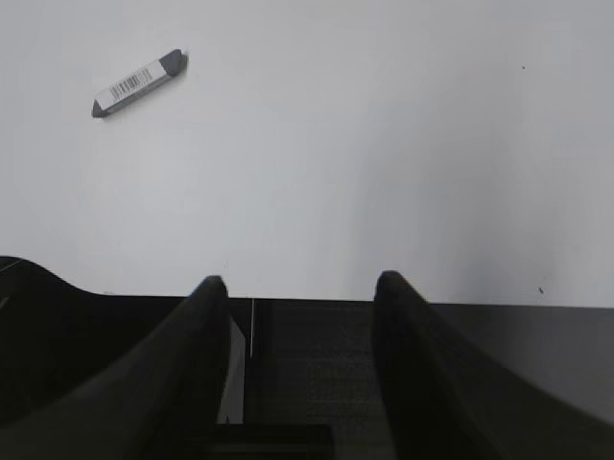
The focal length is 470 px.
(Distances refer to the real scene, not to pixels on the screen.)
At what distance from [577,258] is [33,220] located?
35.7 centimetres

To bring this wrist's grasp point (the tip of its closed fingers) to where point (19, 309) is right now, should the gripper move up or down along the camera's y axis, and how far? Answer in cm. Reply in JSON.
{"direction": "down", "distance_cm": 3.7}

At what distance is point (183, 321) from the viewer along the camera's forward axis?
93 mm

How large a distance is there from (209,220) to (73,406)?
243mm

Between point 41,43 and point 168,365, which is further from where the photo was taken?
point 41,43

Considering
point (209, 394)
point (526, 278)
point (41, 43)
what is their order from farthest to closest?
point (526, 278)
point (41, 43)
point (209, 394)

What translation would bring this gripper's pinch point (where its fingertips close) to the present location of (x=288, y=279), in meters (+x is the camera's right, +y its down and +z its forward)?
(-0.013, 0.019, 0.192)

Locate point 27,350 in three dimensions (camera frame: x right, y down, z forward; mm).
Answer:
(-182, 89, 306)

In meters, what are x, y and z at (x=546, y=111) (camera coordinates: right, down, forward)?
(0.152, -0.065, 0.304)

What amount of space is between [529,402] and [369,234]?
9.62 inches

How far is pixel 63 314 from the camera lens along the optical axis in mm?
315

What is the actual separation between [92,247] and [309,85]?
0.17 metres

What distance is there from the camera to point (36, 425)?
0.06 metres

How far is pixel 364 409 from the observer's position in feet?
3.21

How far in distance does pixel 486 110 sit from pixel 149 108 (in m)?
0.21

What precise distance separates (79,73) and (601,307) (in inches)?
14.70

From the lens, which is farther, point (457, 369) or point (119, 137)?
point (119, 137)

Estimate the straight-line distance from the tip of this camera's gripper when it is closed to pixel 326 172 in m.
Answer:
0.19

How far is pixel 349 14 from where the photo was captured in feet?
0.96

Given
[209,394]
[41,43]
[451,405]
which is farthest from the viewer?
[41,43]

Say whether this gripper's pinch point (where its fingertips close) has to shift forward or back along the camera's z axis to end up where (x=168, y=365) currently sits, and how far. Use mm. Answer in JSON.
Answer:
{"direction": "back", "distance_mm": 43}

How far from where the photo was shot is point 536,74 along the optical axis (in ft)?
0.99

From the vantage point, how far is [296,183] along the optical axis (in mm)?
305

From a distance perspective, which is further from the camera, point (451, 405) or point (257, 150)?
point (257, 150)

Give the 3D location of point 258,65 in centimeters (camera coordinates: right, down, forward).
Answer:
(-3.1, -9.1, 29.4)

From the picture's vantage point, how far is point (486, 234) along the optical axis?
1.030 ft

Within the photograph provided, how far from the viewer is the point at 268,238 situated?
0.31 metres
